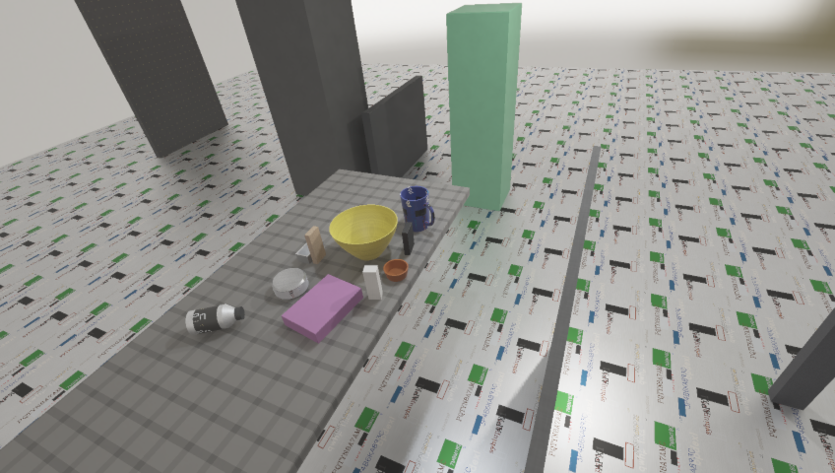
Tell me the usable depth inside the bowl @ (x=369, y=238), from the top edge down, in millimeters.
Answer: about 95 mm
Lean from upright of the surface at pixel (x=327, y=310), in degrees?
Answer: about 90°
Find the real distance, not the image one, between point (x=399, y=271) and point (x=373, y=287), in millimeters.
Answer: about 113 mm
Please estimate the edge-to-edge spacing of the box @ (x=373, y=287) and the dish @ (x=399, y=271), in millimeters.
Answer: about 38 mm
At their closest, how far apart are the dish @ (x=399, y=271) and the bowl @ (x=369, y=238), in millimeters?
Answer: about 36 mm
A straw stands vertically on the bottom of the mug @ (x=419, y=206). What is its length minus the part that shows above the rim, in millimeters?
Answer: about 102 mm
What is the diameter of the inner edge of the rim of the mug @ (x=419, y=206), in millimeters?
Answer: about 75 mm
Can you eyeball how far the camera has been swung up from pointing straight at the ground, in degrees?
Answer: about 53°
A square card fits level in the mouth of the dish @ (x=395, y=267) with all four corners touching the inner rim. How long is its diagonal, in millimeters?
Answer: about 56 mm
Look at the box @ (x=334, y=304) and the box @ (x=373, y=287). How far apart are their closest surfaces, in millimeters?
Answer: about 14 mm
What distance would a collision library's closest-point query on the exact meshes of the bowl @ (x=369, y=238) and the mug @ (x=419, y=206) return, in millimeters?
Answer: about 45 mm
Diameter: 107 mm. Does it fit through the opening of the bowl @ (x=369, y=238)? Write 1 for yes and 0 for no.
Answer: 1
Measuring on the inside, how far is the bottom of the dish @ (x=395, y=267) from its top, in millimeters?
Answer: about 22 mm
